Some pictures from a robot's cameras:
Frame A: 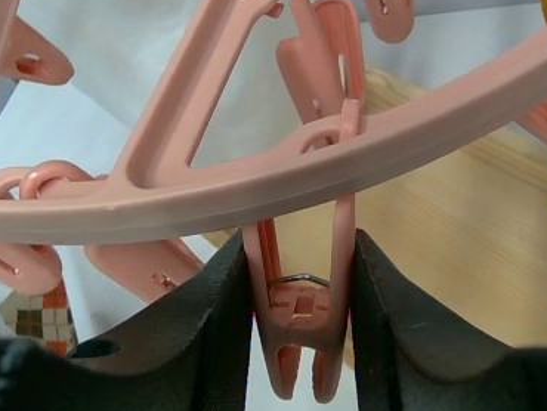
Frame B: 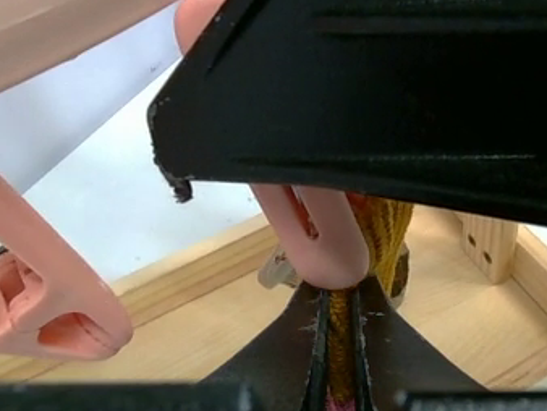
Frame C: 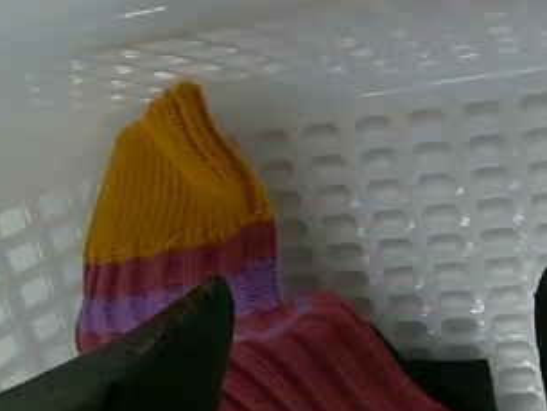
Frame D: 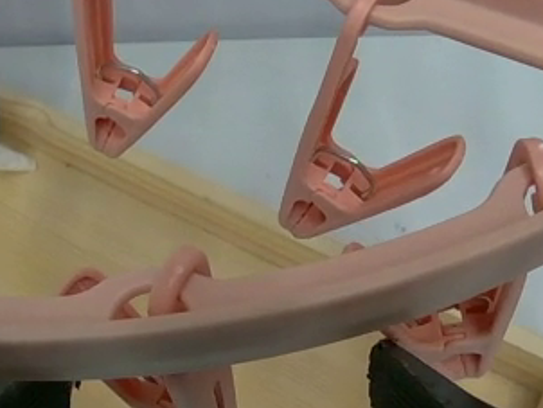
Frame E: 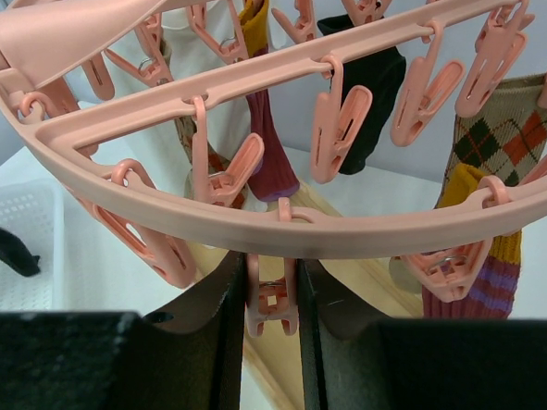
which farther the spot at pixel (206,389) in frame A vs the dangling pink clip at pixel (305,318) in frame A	The dangling pink clip at pixel (305,318) in frame A
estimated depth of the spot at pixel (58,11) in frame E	157 millimeters
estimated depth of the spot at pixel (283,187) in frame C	218 millimeters
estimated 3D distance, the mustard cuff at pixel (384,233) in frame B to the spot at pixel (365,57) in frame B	44 millimeters
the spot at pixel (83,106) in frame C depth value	195 millimeters
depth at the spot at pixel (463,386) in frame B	77 millimeters
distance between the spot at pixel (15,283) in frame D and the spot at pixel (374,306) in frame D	502 millimeters
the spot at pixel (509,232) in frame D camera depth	93 millimeters
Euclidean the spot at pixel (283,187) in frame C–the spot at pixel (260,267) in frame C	53 millimeters
